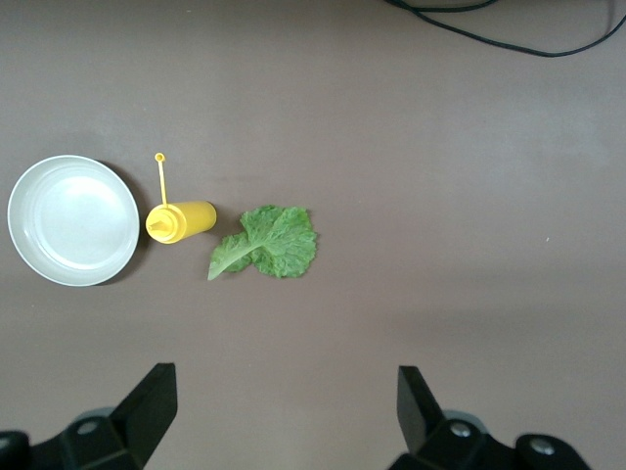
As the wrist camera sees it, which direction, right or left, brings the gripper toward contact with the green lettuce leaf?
left
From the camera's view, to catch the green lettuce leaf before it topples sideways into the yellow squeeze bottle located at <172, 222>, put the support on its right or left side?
left
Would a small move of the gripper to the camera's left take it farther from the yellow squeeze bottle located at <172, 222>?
no
